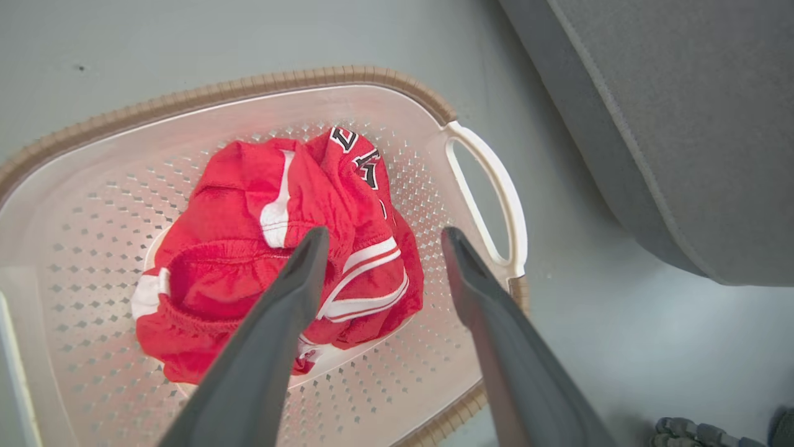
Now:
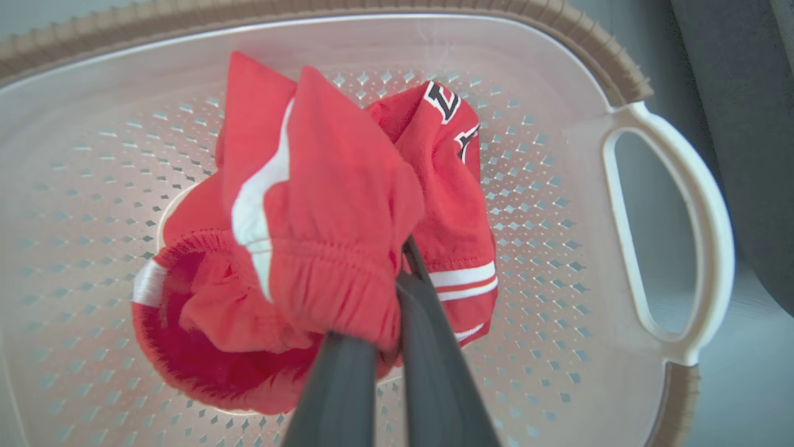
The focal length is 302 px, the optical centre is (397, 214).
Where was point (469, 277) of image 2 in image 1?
[376, 251]
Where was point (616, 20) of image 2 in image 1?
[488, 64]
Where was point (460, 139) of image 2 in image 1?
[356, 161]
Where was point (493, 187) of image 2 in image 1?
[404, 194]
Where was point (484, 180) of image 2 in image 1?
[398, 191]
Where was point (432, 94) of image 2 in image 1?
[334, 135]
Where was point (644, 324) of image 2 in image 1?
[494, 259]
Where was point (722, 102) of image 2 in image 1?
[568, 111]
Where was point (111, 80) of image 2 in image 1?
[122, 148]
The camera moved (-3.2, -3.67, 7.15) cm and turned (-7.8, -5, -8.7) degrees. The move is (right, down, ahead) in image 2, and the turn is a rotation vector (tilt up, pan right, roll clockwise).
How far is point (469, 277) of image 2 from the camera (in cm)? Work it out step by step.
Match in image 1: (376, 251)
Lens distortion: small
Without the rotation = (376, 251) rotated by (7.8, 5, 8.7) degrees = (400, 208)
Parallax in x = 400 - 469 = -69 px
Pixels from centre = 400 - 397 = 3 px
Depth = (focal length · move right - pixels from centre · move ahead) / parallax = (302 · (-3.2) - 3 · 7.15) / (-69) = (-966.4 - 21.45) / (-69) = -987.85 / (-69) = 14.3 cm
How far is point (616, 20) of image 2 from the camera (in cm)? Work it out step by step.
Match in image 1: (488, 64)
Lens distortion: too large to triangulate
Estimated depth ≈ 30.9 cm
